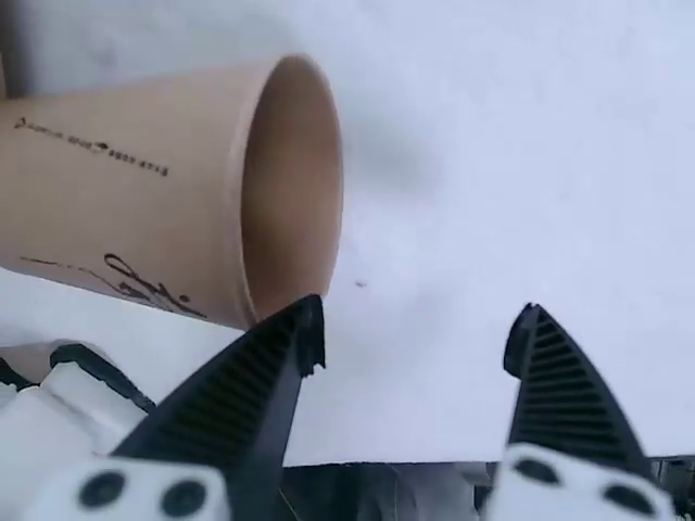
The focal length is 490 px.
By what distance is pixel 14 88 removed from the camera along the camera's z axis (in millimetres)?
192

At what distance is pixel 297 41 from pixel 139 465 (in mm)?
139

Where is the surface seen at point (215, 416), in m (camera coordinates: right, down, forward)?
(-0.027, 0.029, 0.092)

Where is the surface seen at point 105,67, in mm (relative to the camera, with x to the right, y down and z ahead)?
(-93, -71, 181)

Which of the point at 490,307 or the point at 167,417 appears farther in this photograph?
the point at 490,307

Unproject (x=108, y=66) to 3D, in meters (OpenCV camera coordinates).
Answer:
(-0.092, -0.072, 0.181)

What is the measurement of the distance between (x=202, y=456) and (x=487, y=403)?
0.185 metres

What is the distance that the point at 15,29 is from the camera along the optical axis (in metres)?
0.179

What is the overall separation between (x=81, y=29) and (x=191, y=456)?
0.537ft

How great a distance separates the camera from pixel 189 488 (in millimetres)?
75

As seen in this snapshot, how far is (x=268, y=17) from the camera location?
16.2 centimetres

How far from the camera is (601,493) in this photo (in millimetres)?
74

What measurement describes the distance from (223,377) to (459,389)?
164 millimetres

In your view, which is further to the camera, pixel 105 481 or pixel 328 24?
pixel 328 24

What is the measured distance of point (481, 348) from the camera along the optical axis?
0.734 ft

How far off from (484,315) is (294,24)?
137 millimetres

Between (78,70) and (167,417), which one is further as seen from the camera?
(78,70)

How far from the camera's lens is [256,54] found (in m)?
0.170

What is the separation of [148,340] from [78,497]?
18.3 cm

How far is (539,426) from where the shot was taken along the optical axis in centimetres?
8.9

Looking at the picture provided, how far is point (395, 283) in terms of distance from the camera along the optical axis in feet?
0.698
